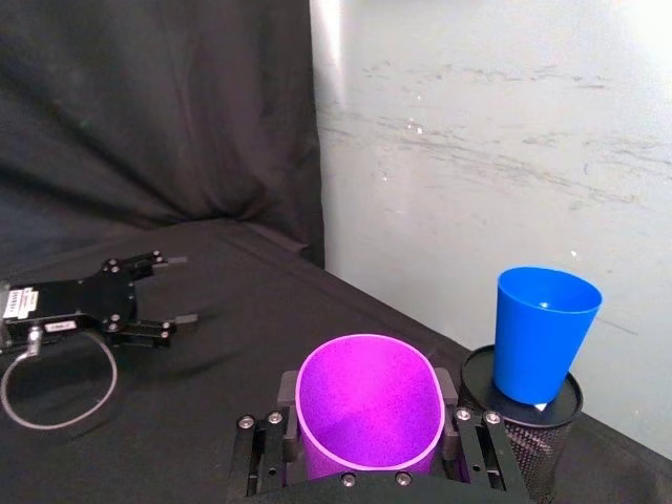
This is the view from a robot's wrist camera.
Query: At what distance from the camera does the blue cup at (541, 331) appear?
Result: 25.4 centimetres.
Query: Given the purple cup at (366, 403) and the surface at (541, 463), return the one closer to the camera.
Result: The purple cup at (366, 403).
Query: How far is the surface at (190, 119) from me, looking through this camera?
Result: 73.6 centimetres.
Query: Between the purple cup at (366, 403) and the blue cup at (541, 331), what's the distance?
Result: 14.3 centimetres.
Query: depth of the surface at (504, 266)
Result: 72.6 centimetres.
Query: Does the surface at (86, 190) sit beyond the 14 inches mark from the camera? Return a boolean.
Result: True
